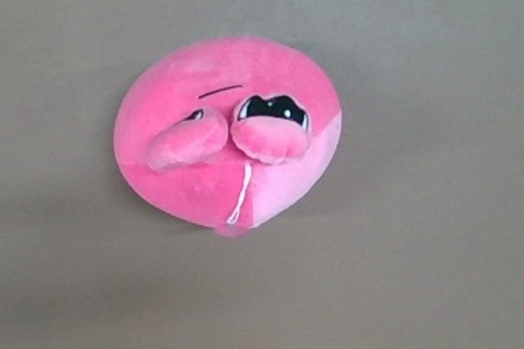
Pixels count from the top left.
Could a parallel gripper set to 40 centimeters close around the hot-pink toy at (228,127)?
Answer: Yes
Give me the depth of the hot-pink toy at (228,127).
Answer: Approximately 43.0 centimeters
